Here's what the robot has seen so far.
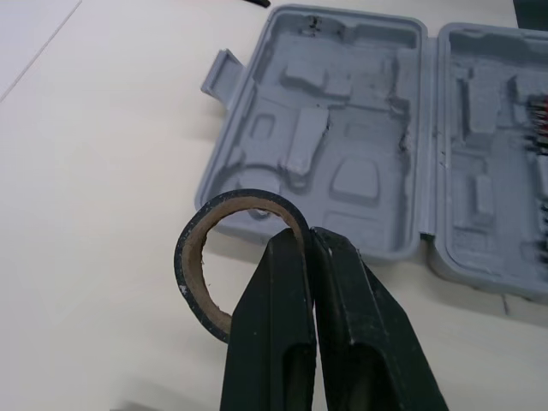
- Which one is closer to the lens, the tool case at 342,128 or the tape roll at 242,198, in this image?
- The nearer one is the tape roll.
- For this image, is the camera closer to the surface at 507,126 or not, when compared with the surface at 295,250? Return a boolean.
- false
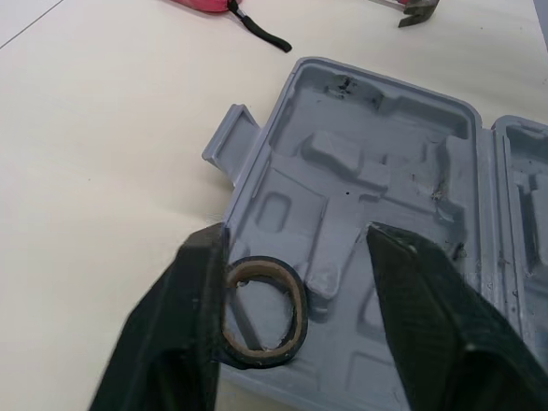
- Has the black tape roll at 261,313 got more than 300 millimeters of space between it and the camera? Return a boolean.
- false
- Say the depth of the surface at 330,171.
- 199 millimeters, roughly.
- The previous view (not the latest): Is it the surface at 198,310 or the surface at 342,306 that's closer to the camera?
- The surface at 342,306 is nearer.
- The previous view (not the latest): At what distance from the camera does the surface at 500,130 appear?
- 220 millimeters.
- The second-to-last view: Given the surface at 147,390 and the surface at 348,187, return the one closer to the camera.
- The surface at 147,390 is nearer the lens.
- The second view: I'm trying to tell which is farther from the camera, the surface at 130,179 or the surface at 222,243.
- That's the surface at 130,179.
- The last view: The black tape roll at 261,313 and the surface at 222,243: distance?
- Around 77 millimeters.
